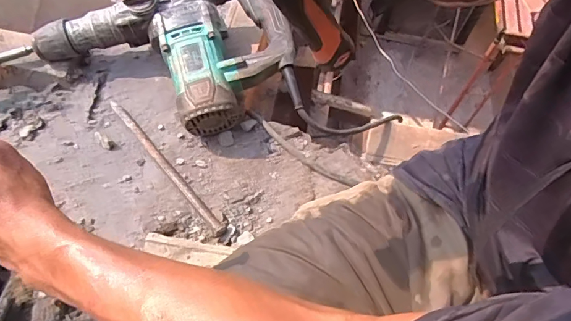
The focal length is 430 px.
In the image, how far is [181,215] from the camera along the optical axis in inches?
22.00

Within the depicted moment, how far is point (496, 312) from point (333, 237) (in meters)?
0.256

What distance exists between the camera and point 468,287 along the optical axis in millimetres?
385

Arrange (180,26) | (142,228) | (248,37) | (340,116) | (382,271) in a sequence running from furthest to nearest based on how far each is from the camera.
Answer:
(340,116) → (248,37) → (180,26) → (142,228) → (382,271)

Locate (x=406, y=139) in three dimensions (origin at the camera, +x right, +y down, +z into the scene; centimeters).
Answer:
(19.1, -3.3, 67.5)

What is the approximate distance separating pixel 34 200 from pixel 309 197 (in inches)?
13.55

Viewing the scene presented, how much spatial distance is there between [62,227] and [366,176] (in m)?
0.411

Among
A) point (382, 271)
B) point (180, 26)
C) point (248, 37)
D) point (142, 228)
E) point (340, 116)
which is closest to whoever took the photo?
point (382, 271)

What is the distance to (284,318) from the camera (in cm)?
24.2

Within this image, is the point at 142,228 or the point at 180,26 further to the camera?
the point at 180,26

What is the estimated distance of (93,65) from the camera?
678 millimetres

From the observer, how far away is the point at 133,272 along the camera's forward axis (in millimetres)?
272

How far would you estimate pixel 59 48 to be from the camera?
24.26 inches

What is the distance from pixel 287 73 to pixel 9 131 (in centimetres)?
40.9

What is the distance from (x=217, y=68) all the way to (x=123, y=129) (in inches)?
6.70

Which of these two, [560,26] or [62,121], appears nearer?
[560,26]

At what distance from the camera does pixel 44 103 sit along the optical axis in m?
0.663

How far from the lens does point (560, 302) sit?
0.542 ft

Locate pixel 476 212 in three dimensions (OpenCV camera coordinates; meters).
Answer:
(0.171, 0.046, 0.381)

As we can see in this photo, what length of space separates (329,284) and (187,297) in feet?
0.607

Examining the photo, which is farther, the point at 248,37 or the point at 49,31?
the point at 248,37

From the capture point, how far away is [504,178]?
1.103 ft

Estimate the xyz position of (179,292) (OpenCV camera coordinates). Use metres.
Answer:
(-0.064, 0.080, 0.256)
